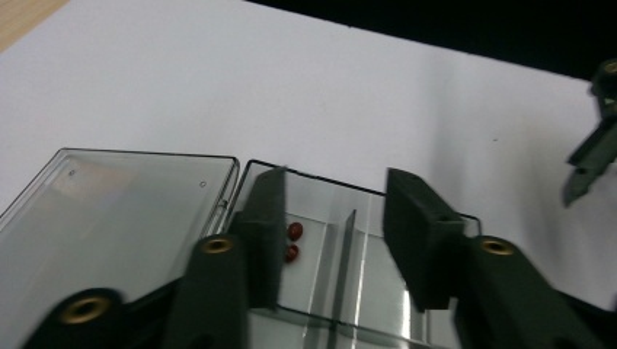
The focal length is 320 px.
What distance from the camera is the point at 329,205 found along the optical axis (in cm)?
20.6

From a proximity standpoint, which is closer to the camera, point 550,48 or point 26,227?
point 26,227

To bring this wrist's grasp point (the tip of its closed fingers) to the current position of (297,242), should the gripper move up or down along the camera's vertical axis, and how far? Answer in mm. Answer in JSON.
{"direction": "down", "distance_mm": 32}

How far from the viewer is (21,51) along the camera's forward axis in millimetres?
242

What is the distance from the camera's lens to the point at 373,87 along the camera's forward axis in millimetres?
274

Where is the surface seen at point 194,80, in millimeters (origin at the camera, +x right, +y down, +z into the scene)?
(-91, -75, 250)

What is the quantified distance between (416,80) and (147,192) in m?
0.239

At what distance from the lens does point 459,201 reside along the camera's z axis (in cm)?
22.1

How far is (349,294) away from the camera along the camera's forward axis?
0.175 metres

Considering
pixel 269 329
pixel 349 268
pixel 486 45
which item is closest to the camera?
pixel 269 329

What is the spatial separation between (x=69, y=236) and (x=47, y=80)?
0.132m

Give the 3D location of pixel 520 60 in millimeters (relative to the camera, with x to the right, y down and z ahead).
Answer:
(247, -134, 366)

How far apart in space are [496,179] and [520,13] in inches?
9.61

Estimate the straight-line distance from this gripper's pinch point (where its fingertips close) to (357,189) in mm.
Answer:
103

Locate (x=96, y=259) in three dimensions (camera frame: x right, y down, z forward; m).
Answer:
(-0.113, 0.045, 0.167)

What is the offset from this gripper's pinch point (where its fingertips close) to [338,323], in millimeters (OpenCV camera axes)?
(6, 71, 52)

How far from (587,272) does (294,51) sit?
27.4 centimetres

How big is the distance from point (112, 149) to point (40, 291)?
91 millimetres

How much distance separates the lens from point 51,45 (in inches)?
9.80

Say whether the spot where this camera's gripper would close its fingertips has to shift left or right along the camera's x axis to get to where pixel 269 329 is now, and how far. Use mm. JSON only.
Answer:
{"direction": "left", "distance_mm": 29}

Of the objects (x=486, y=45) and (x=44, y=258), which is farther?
(x=486, y=45)

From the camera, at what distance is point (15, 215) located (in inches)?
6.83

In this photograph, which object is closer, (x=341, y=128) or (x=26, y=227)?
(x=26, y=227)

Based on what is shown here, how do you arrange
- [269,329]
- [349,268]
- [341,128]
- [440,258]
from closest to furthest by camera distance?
[440,258]
[269,329]
[349,268]
[341,128]

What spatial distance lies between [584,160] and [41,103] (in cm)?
32.2

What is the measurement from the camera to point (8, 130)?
0.203 meters

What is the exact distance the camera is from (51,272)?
0.161 metres
